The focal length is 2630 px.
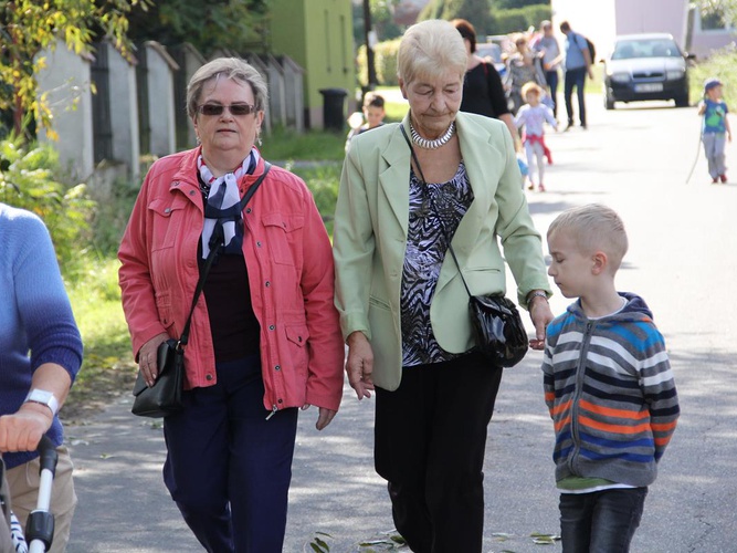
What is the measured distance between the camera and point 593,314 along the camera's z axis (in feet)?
26.4

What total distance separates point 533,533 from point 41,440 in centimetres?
477

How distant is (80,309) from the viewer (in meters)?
21.9

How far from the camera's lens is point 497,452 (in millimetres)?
13284

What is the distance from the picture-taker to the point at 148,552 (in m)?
10.8

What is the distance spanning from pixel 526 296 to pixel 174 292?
4.21ft

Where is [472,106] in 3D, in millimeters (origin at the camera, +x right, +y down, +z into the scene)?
(731, -1193, 18479)

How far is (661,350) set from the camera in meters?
7.86

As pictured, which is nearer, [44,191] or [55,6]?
[55,6]

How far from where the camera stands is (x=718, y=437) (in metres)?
13.3

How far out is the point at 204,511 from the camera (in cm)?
871

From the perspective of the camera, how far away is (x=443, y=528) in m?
8.83

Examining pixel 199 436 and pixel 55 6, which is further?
pixel 55 6

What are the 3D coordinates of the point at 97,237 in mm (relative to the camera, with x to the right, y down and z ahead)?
(-2747, -398, 26660)

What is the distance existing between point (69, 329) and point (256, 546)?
178cm

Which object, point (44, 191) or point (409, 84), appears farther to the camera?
point (44, 191)

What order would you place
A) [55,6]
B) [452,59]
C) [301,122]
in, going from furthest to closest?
[301,122] > [55,6] > [452,59]

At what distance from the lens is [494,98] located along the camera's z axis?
18.3m

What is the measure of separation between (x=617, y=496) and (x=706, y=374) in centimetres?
804

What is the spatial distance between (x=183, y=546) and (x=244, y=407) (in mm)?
2599

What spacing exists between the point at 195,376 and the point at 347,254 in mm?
756

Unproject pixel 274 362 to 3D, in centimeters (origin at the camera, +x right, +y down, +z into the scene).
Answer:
(-30, 27, 836)

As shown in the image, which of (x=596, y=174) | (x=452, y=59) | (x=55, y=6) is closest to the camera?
(x=452, y=59)
